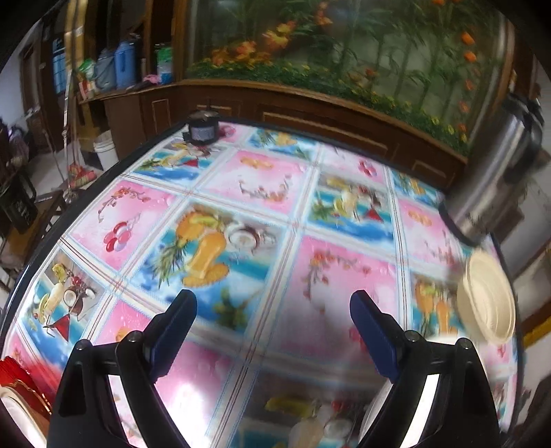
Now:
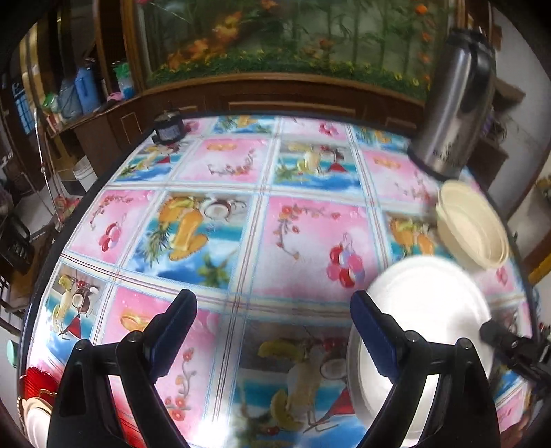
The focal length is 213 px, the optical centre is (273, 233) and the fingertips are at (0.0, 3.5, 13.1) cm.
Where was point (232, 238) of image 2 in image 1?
[257, 276]
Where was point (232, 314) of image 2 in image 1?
[245, 362]
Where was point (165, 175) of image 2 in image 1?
[190, 181]
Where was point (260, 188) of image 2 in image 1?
[293, 223]
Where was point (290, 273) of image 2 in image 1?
[312, 328]
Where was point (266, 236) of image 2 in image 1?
[293, 282]
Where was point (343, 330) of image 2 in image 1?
[354, 394]
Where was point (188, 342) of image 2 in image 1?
[192, 382]
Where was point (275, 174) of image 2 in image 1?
[311, 209]
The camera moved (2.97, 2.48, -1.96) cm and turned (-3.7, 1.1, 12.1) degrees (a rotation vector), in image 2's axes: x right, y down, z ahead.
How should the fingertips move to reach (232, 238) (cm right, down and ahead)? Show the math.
In image 1: (257, 276)
Lens distortion: small
Corrected for the turn = (257, 276) rotated by (3.7, -1.1, -12.1) degrees = (261, 265)
Shift in x = 261 - 232 = 29 px
Pixels from centre = 261 - 273 = -12 px
Depth = (focal length × move right - pixels from centre × move ahead) / shift = (213 × 2.97 - (-12) × (-1.96)) / 29 = (632.61 - 23.52) / 29 = 609.09 / 29 = 21.0 cm
Right of the camera = (x - centre x) × depth / focal length = (232 - 273) × 21.0 / 213 = -4.0 cm
Down from the camera = (y - centre y) × depth / focal length = (238 - 233) × 21.0 / 213 = 0.5 cm
Offset = (right, down, depth) - fingertips = (-4.0, 0.5, 21.0) - (0.0, 3.5, 13.1) = (-4.0, -3.0, 7.9) cm
If I closed now, would that point be between the fingertips? no
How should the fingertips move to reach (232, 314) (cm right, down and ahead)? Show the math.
In image 1: (245, 362)
Lens distortion: too large to triangulate
Depth by eye ≈ 16.5 cm
Right of the camera ≈ -3.4 cm
Down from the camera ≈ 6.7 cm
Offset = (right, down, depth) - fingertips = (-3.4, 6.7, 16.5) - (0.0, 3.5, 13.1) = (-3.4, 3.2, 3.4) cm
If I closed now, would that point be between the fingertips? no
